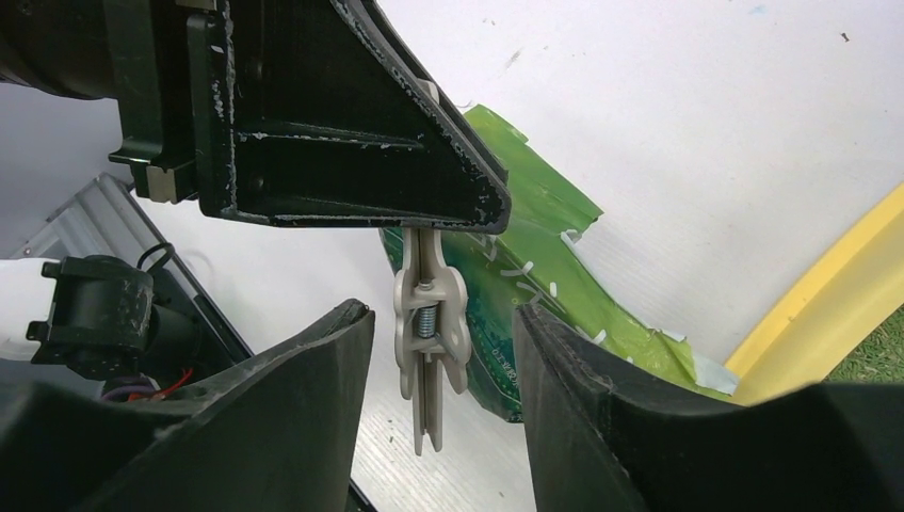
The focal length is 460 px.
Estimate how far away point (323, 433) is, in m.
0.092
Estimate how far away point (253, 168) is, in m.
0.122
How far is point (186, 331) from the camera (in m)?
0.438
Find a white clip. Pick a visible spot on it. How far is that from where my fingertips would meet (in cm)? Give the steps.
Where the fingertips would meet: pixel (441, 310), depth: about 14.9 cm
White clip: pixel (431, 288), depth: about 14.4 cm
Forward = object depth - fingertip depth = 14.4 - 14.9 = -0.5 cm
Right of the fingertips: about -0.3 cm
Down from the fingertips: about -0.7 cm
Total distance = sqrt(forward^2 + right^2 + down^2) = sqrt((-0.5)^2 + (-0.3)^2 + (-0.7)^2) = 0.9 cm
